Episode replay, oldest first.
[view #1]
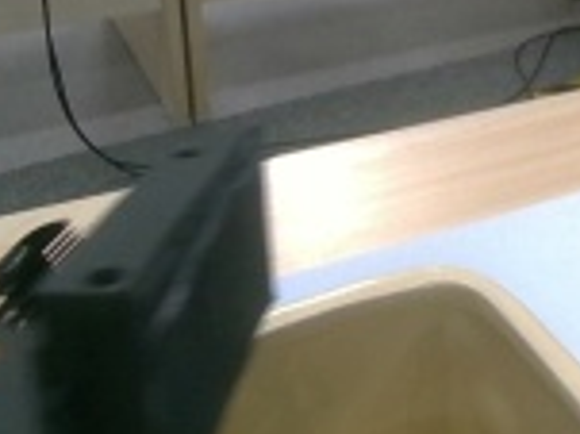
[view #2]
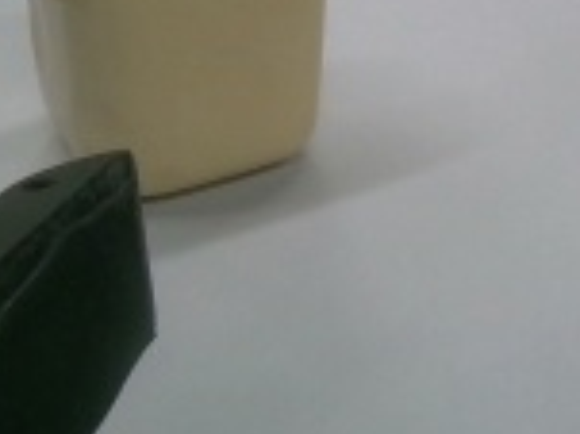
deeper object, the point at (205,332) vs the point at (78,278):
the point at (205,332)
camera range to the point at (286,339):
246 millimeters
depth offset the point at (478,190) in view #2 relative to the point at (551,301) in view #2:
45 millimeters
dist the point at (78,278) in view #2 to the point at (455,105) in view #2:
284 millimeters
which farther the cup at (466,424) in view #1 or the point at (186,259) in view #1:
the cup at (466,424) in view #1
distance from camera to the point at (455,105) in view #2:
347 millimeters
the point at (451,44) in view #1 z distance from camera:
1877 millimeters
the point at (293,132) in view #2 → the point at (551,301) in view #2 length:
107 millimeters
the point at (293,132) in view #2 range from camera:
300 millimeters
